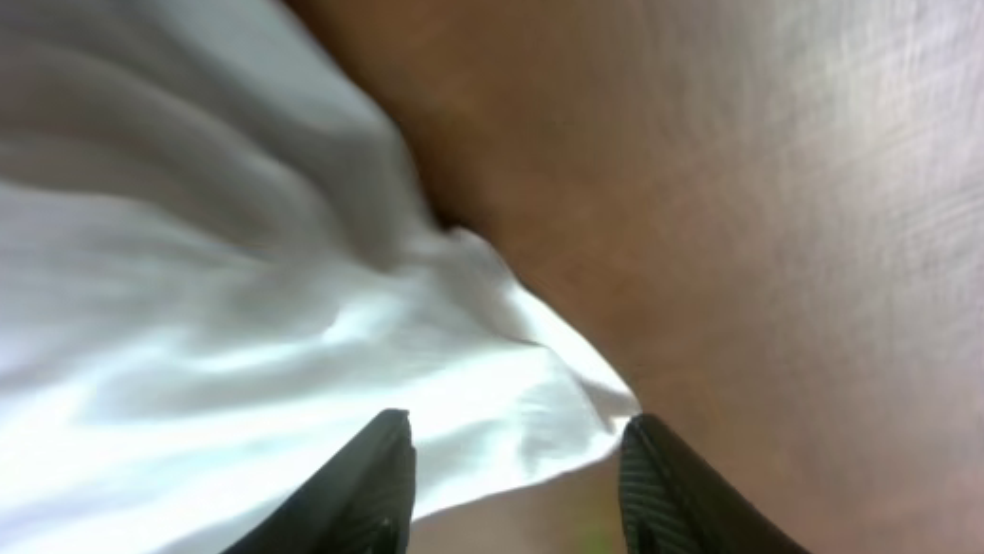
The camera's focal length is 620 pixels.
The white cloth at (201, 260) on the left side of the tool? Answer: Yep
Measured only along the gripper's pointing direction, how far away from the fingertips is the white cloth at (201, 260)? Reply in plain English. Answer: The fingertips would draw level with the white cloth at (201, 260) after a forward move of 0.022 metres.
